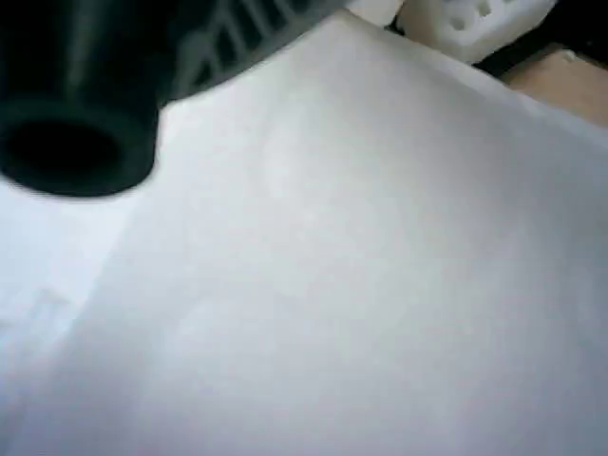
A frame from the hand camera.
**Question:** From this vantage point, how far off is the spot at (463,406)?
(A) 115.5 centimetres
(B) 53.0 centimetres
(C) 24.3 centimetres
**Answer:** C

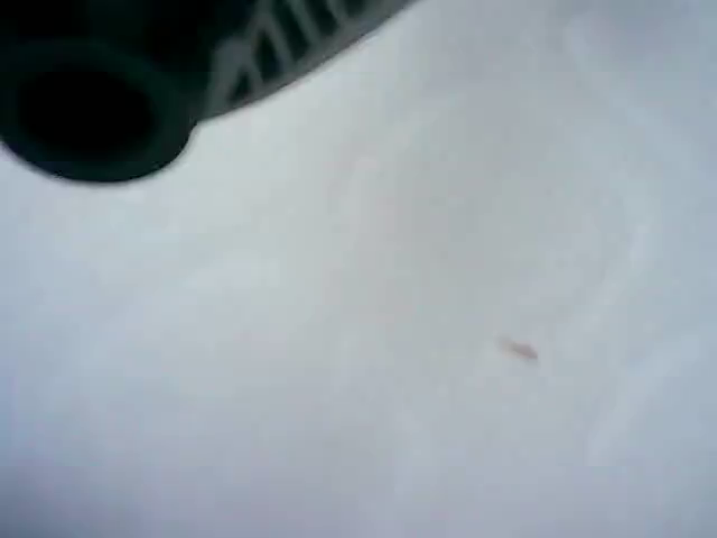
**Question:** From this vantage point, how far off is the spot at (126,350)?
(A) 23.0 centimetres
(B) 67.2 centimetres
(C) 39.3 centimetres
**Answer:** A

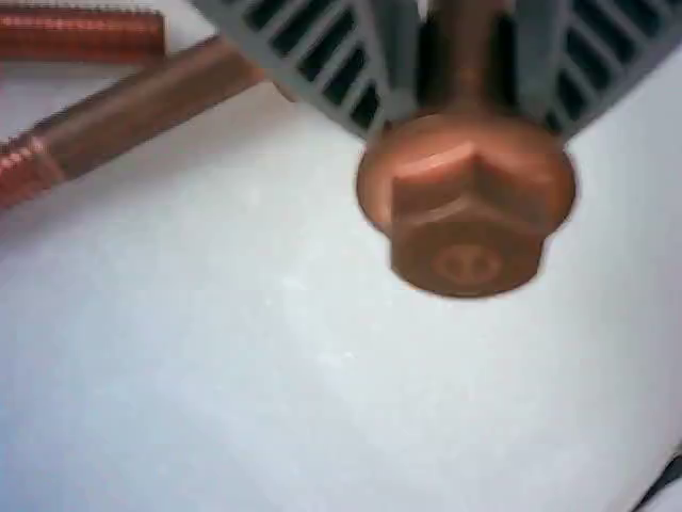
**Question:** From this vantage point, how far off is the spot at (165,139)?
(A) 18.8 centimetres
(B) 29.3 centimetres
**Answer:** A

